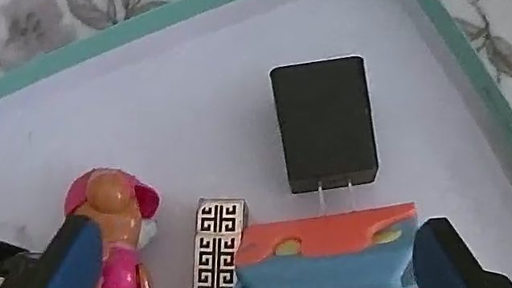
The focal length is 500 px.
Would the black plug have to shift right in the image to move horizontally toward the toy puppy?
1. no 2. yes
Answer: 1. no
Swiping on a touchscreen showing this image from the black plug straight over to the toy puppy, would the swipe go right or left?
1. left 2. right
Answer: 1. left
